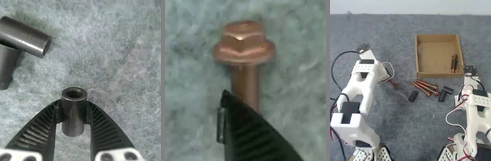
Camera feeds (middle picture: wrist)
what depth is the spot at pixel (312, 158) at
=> 16.0cm
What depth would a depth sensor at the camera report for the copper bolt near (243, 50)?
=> 12.4cm
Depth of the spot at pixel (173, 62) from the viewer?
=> 13.1cm
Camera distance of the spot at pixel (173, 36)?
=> 12.7cm
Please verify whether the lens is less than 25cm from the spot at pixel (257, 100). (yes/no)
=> yes
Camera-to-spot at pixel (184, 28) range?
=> 12.7cm
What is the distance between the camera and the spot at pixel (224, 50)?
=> 12.6cm
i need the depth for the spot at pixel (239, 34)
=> 12.5cm
